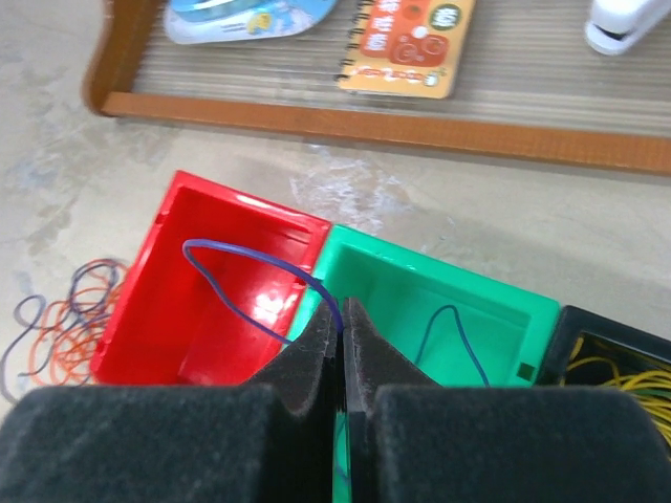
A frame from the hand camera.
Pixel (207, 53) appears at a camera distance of 42.0 centimeters.
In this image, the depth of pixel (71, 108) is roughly 47.6 centimeters.
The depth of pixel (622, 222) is 27.1 centimeters.
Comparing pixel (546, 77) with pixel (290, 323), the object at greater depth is pixel (546, 77).
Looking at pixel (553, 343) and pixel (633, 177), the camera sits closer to pixel (553, 343).
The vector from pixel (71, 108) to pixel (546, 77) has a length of 45.1 centimeters.
